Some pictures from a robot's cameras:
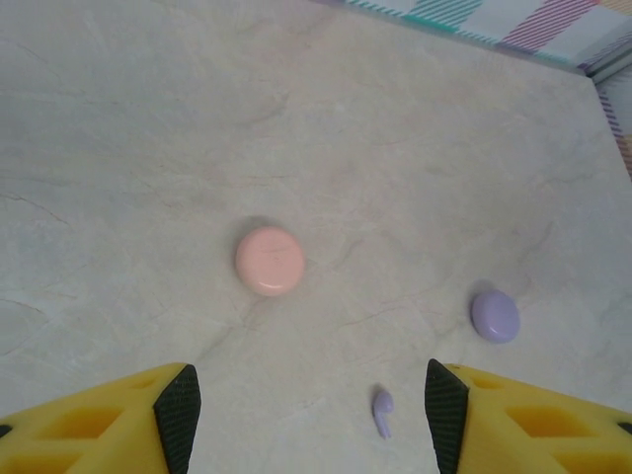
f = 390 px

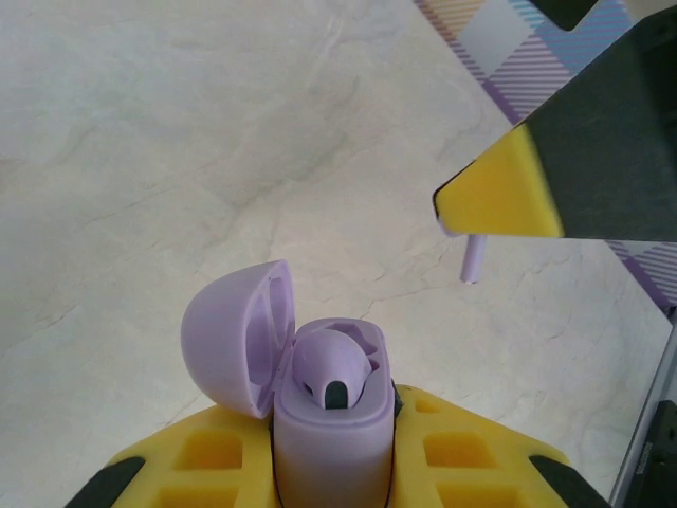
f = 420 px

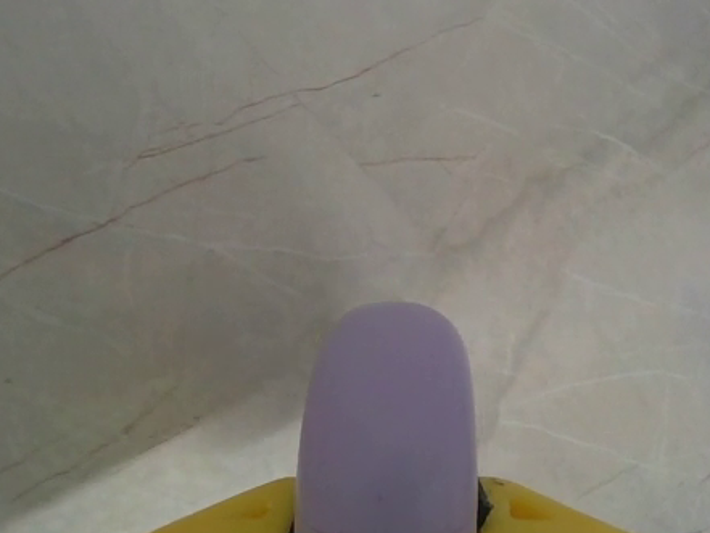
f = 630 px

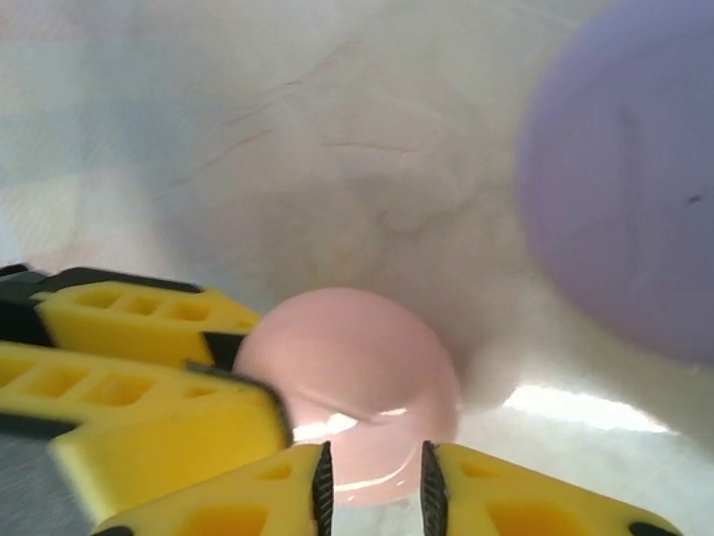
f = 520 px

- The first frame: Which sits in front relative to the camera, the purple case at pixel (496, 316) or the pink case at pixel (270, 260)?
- the pink case
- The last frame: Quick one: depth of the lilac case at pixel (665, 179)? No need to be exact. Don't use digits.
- six centimetres
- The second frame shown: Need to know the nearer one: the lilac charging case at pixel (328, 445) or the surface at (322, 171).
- the lilac charging case at pixel (328, 445)
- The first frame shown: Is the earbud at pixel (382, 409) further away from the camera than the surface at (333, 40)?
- no
